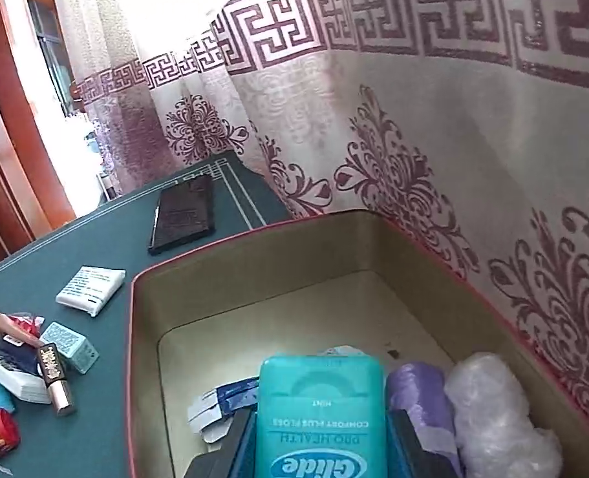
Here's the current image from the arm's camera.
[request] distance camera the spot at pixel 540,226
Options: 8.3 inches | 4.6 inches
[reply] 4.6 inches
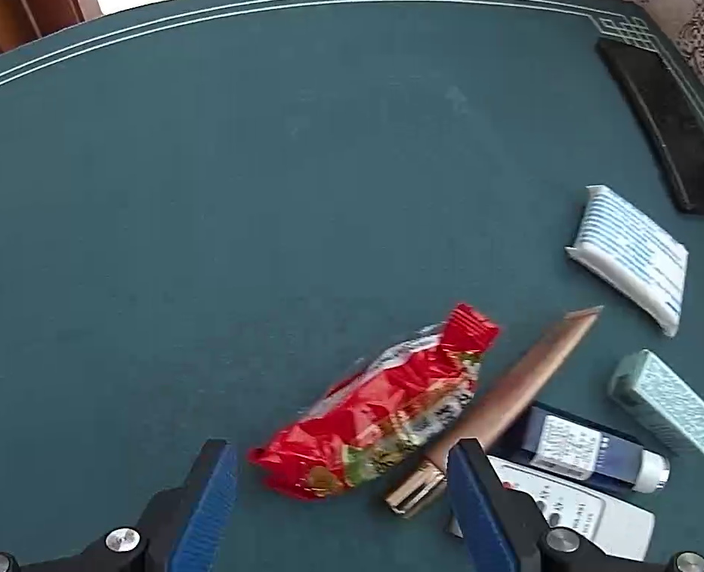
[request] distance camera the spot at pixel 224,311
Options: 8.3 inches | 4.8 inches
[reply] 8.3 inches
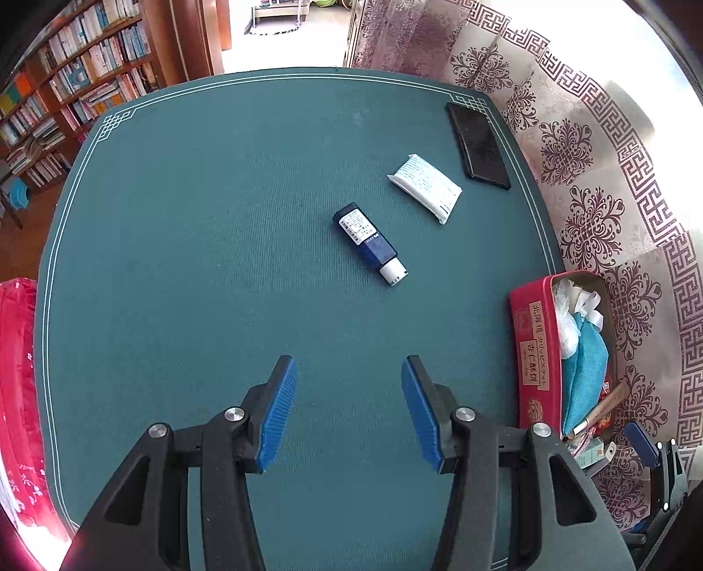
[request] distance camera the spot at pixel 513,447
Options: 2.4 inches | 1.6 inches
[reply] 2.4 inches
